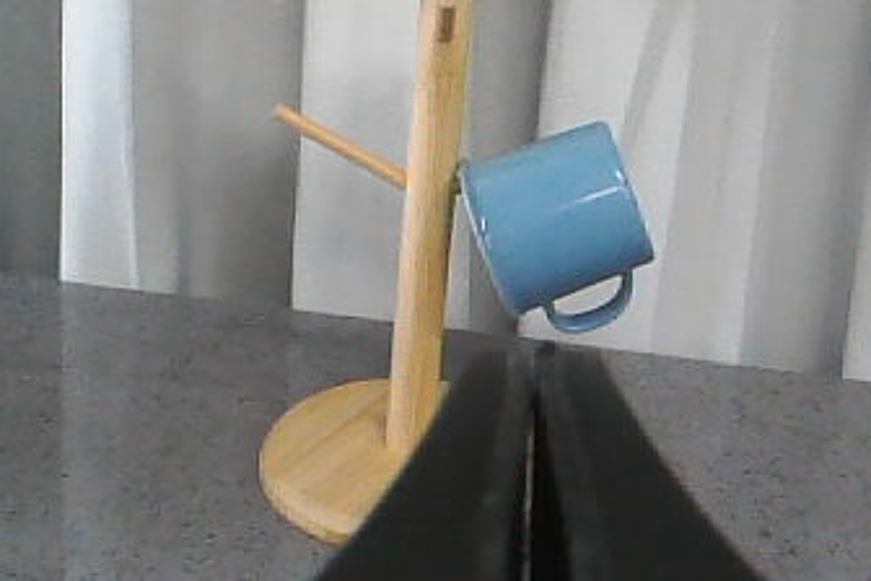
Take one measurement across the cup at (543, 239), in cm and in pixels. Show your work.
Actual span ≈ 6.8 cm
Edges: (485, 259), (639, 208)
Span in the image = √((639 − 485)² + (259 − 208)²) = 162 px
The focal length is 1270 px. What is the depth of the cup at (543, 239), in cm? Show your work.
Distance from the camera = focal length × actual span / span in the image = 1270 × 6.8 / 162 = 53.3 cm
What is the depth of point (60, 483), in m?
0.548
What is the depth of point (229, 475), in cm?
56.4
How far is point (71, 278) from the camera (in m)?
0.742
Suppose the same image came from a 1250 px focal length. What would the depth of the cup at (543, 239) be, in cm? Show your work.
Distance from the camera = focal length × actual span / span in the image = 1250 × 6.8 / 162 = 52.5 cm
